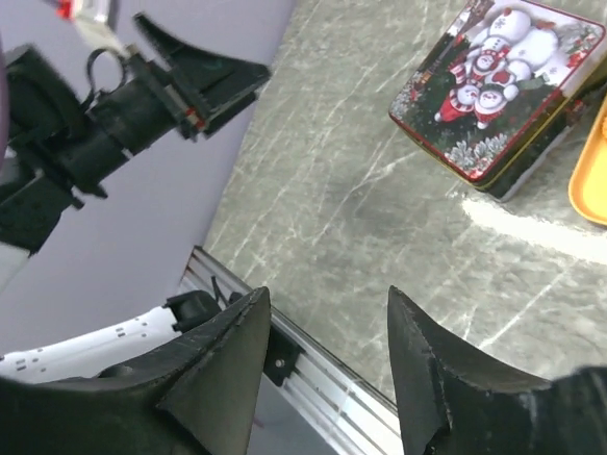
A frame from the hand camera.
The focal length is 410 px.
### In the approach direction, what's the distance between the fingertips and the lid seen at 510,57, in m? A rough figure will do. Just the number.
0.32

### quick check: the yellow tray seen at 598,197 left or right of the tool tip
right

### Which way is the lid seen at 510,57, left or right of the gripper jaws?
right

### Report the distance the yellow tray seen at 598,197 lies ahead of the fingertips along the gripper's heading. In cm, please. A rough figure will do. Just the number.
20

